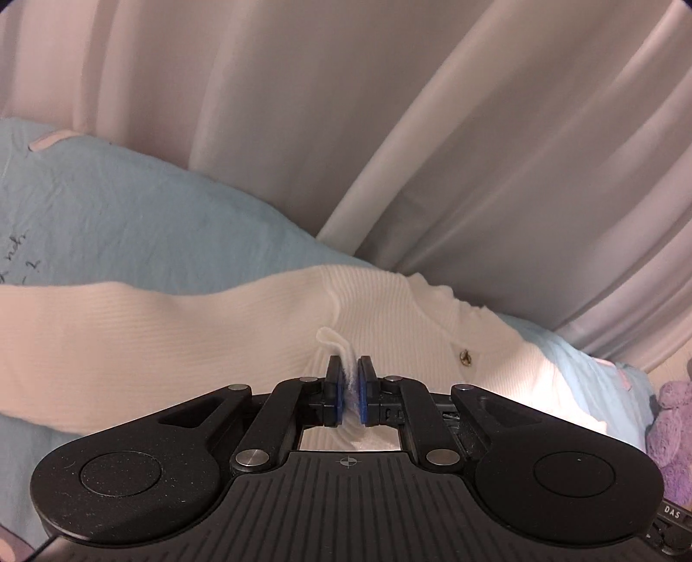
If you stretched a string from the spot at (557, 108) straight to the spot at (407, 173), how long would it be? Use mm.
Somewhere around 195mm.

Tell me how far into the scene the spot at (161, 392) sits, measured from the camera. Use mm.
Somewhere near 165mm.

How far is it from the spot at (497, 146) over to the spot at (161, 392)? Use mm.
Roughly 384mm in a straight line.

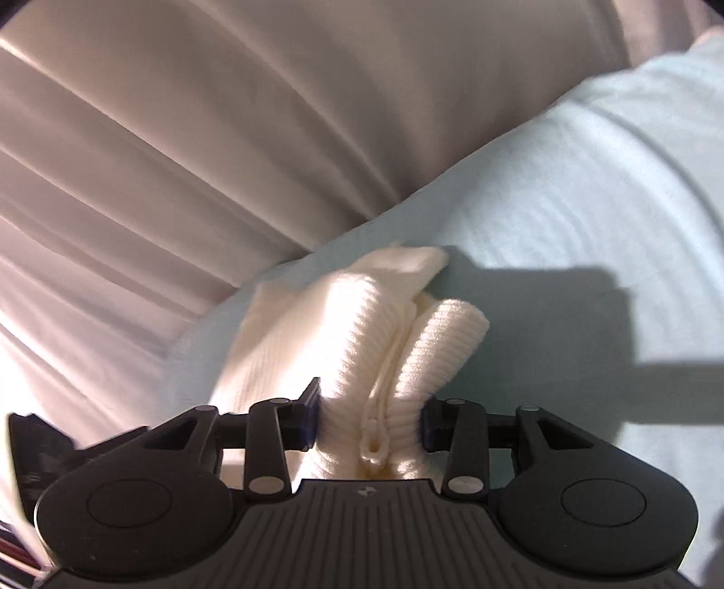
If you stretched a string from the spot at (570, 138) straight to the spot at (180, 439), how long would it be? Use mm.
Somewhere around 289mm.

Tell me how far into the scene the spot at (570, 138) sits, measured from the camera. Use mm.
Somewhere near 200mm.

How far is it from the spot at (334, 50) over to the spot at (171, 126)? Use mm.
Roughly 188mm in a straight line.

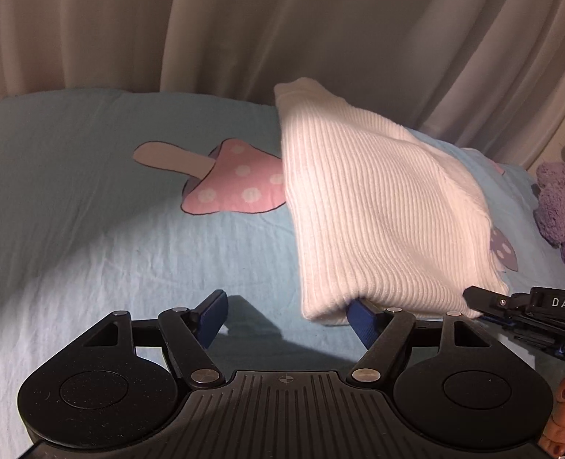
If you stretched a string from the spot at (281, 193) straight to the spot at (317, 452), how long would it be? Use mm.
Somewhere around 214mm.

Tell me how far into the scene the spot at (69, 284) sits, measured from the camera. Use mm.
Somewhere near 136mm.

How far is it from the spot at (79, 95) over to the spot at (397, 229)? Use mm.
Roughly 421mm in a straight line.

